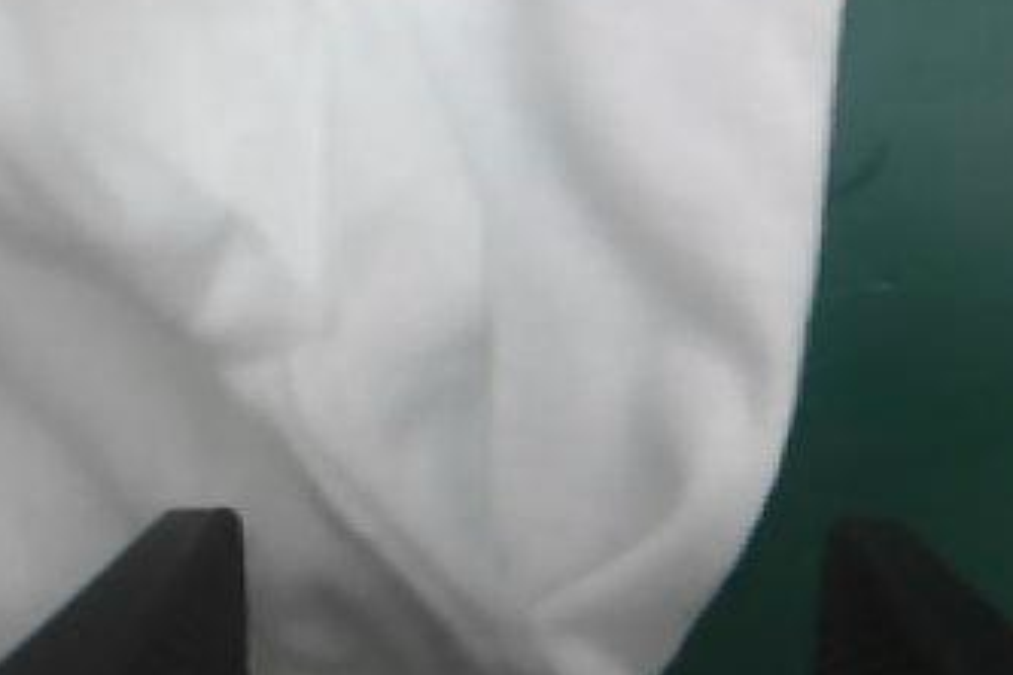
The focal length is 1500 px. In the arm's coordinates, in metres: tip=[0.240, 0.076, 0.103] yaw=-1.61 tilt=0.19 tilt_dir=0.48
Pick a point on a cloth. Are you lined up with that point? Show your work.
Cloth: at (174, 38)
Spot straight below the gripper: (545, 536)
Offset right in the picture ≈ -0.034 m
Offset up in the picture ≈ 0.046 m
Picture right, in the arm's axes = (cos(yaw), sin(yaw)) = (cos(-1.61), sin(-1.61)) = (-0.039, -0.999)
Picture up, in the arm's axes = (-sin(yaw), cos(yaw)) = (0.999, -0.039)
Move = offset right * picture right + offset up * picture up = -0.034 * (-0.039, -0.999) + 0.046 * (0.999, -0.039) = (0.047, 0.032) m
Goal = tip + move = (0.240, 0.076) + (0.047, 0.032) = (0.287, 0.108) m
Length of the move = sqrt(0.047^2 + 0.032^2) = 0.057 m
Lined up (within 0.02 m)? 0.057 >= 0.02, so no
